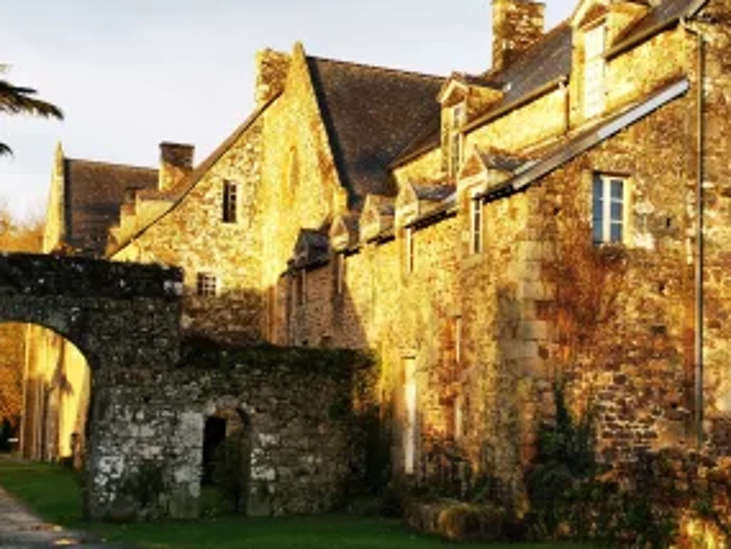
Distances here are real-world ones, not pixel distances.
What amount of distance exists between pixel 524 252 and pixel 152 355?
7.54m

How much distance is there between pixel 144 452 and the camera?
21.5 meters

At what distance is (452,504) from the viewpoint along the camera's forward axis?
60.9ft

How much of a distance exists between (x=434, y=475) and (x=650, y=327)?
203 inches

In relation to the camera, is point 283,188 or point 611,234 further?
point 283,188

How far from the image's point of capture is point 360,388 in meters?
23.7

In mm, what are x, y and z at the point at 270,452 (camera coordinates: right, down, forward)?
(-1851, 3543, 22722)

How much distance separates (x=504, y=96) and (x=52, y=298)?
37.1 ft

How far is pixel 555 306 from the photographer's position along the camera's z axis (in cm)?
1836

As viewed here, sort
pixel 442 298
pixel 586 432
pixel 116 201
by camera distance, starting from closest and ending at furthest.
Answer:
pixel 586 432, pixel 442 298, pixel 116 201

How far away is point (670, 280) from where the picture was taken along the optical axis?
62.7 ft

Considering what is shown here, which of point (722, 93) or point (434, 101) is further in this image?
point (434, 101)

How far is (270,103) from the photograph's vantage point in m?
37.8

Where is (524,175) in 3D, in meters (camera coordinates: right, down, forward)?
(2.63, -1.63, 18.48)

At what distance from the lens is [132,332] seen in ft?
70.7

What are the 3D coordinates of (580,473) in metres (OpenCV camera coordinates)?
(3.48, 3.21, 17.92)

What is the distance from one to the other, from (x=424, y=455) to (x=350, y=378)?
2.58 meters

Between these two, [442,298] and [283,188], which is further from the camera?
[283,188]

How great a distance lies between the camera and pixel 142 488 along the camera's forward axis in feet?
70.3

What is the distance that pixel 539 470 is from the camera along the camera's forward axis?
18.0 meters

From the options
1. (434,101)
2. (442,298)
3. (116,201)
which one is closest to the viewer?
(442,298)

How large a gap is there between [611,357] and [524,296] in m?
1.89

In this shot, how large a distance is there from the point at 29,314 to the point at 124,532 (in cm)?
431
